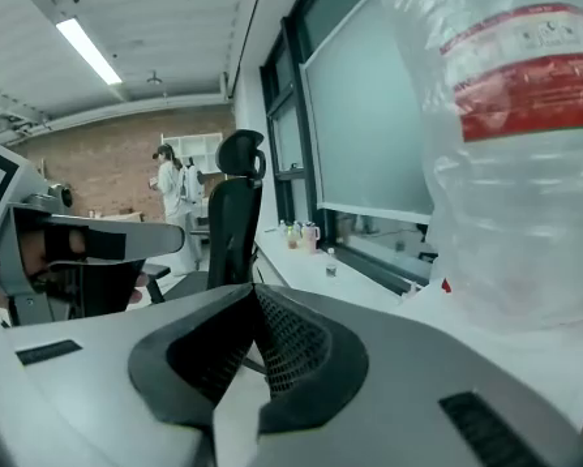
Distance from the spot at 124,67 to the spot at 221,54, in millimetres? ~1325 millimetres
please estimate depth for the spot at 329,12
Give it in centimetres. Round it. Approximately 83 centimetres.
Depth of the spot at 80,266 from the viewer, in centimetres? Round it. I'd estimate 11 centimetres.
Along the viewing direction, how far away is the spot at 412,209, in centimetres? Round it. Somewhere near 91 centimetres.
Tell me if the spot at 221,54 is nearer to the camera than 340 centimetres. Yep
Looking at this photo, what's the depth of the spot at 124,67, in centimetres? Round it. The camera is 135 centimetres from the spot at 124,67.
